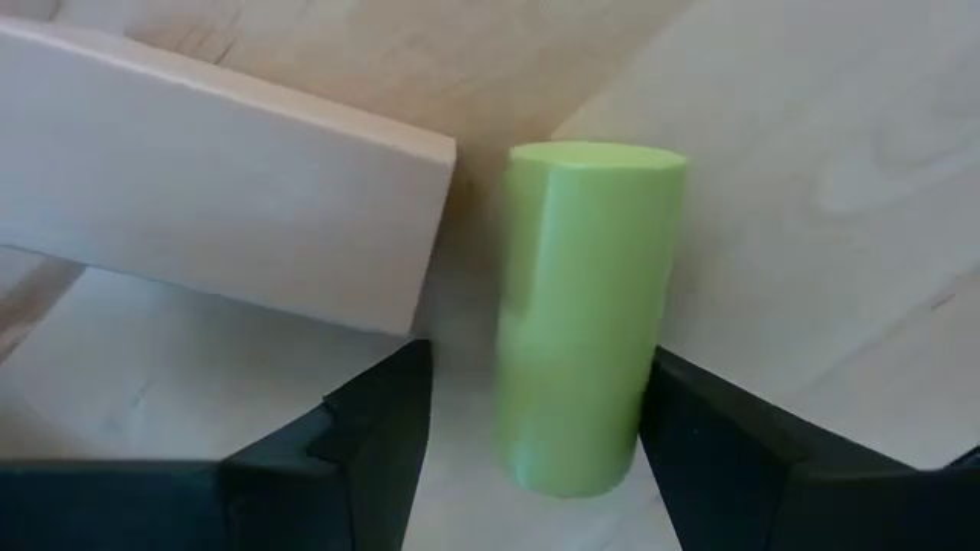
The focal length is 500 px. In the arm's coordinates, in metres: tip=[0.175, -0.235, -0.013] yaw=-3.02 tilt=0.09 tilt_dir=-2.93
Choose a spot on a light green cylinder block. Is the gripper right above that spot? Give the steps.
Light green cylinder block: at (590, 320)
Going straight down, the gripper lands at: (539, 366)
Error right in the image ~ 0.004 m
Error up in the image ~ 0.022 m
Image right, in the arm's axes = (cos(yaw), sin(yaw)) = (cos(-3.02), sin(-3.02)) = (-0.993, -0.121)
Image up, in the arm's axes = (-sin(yaw), cos(yaw)) = (0.121, -0.993)
Move = error right * image right + error up * image up = 0.004 * (-0.993, -0.121) + 0.022 * (0.121, -0.993) = (-0.001, -0.022) m
Target = tip + move = (0.175, -0.235) + (-0.001, -0.022) = (0.174, -0.257) m
Length of the move = sqrt((-0.001)**2 + (-0.022)**2) = 0.022 m
Lined up (within 0.02 m)? 0.022 >= 0.02, so no
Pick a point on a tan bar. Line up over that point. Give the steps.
Tan bar: at (215, 199)
Going straight down, the gripper lands at: (539, 366)
Error right in the image ~ -0.053 m
Error up in the image ~ 0.042 m
Image right, in the arm's axes = (cos(yaw), sin(yaw)) = (cos(-3.02), sin(-3.02)) = (-0.993, -0.121)
Image up, in the arm's axes = (-sin(yaw), cos(yaw)) = (0.121, -0.993)
Move = error right * image right + error up * image up = -0.053 * (-0.993, -0.121) + 0.042 * (0.121, -0.993) = (0.058, -0.035) m
Target = tip + move = (0.175, -0.235) + (0.058, -0.035) = (0.233, -0.270) m
Length of the move = sqrt(0.058**2 + (-0.035)**2) = 0.068 m
Lined up already (within 0.02 m)? 0.068 >= 0.02, so no
